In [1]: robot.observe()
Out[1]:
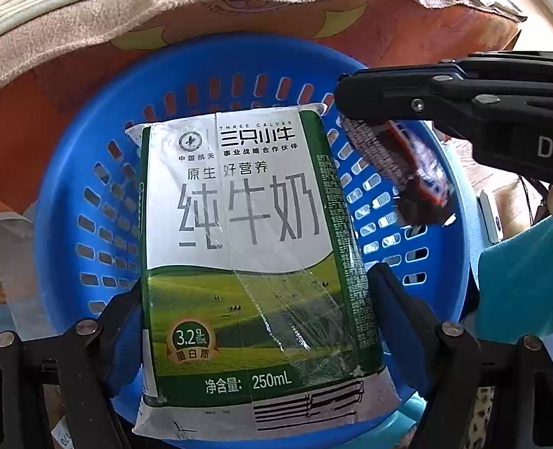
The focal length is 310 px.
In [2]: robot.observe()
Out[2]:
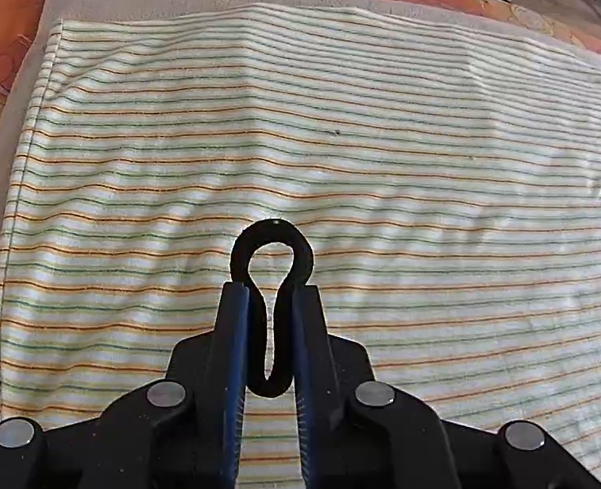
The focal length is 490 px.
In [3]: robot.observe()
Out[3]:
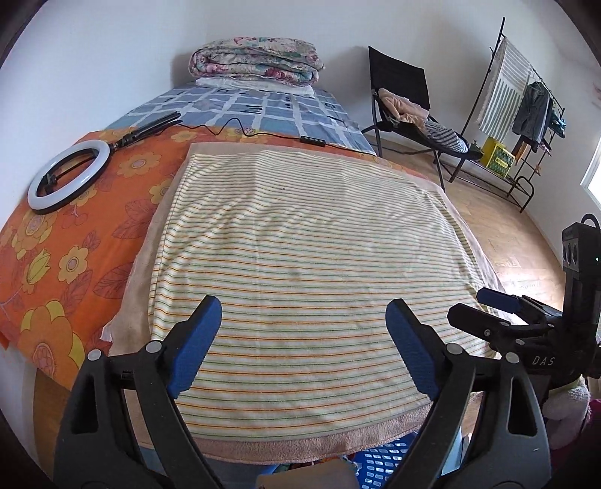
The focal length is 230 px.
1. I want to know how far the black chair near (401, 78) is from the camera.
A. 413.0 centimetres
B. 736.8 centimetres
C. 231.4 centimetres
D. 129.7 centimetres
D
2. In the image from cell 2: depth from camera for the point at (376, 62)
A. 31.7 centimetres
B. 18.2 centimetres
A
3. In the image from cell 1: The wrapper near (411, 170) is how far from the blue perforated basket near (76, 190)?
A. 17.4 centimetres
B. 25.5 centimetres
A
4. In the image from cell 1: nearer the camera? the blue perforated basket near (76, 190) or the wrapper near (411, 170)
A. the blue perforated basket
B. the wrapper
B
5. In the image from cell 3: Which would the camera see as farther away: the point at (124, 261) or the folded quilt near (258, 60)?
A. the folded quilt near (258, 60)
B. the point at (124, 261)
A
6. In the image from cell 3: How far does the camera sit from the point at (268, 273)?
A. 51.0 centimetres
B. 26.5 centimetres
B
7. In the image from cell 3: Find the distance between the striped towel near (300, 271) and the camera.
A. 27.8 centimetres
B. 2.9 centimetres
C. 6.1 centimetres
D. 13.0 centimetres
A
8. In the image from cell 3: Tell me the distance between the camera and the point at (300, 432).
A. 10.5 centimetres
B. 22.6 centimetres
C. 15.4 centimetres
C
